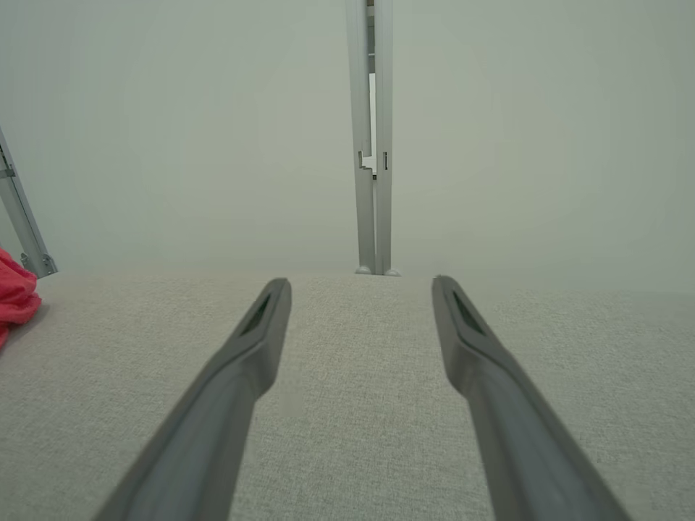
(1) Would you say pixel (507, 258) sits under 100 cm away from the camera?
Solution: Yes.
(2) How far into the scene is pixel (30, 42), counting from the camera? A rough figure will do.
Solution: Around 82 cm.
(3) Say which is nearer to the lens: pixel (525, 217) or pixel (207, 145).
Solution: Pixel (525, 217).
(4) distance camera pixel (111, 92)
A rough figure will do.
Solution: Around 82 cm.
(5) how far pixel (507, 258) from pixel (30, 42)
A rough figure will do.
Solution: Around 122 cm.
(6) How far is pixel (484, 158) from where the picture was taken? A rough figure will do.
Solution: Around 68 cm.
